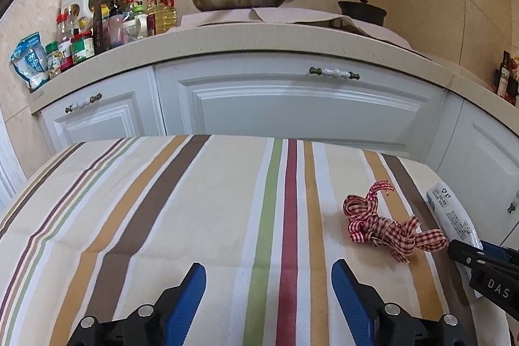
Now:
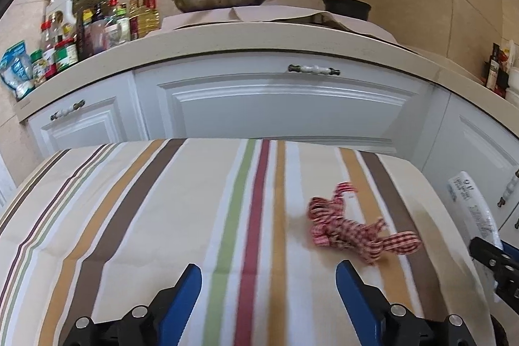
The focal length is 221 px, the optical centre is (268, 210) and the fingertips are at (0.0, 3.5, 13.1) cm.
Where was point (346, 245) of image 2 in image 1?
[381, 242]
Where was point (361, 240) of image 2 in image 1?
[395, 236]
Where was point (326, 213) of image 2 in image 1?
[364, 210]
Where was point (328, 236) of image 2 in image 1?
[363, 232]
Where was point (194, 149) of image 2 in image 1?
[220, 145]
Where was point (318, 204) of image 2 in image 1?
[354, 201]
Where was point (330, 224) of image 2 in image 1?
[367, 220]
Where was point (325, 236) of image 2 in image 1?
[360, 232]
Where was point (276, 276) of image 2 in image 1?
[313, 271]
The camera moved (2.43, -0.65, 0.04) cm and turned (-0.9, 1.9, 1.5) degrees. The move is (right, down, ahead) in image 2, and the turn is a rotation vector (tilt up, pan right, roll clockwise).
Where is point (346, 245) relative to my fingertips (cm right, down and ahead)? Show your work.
In image 1: (381, 242)
Lens distortion: too large to triangulate
Depth by eye ≈ 16.1 cm
Right of the camera ≈ 6.1 cm
Down from the camera ≈ 2.7 cm
Offset = (right, down, depth) - fingertips = (6.1, 2.7, 16.1) - (0.0, 3.5, 13.1) = (6.1, -0.8, 3.0) cm
Between the fingers? no
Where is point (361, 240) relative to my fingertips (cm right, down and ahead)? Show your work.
In image 1: (395, 236)
Lens distortion: too large to triangulate
Depth by eye ≈ 14.9 cm
Right of the camera ≈ 6.8 cm
Down from the camera ≈ 2.2 cm
Offset = (right, down, depth) - fingertips = (6.8, 2.2, 14.9) - (0.0, 3.5, 13.1) = (6.8, -1.3, 1.8) cm
Between the fingers? no
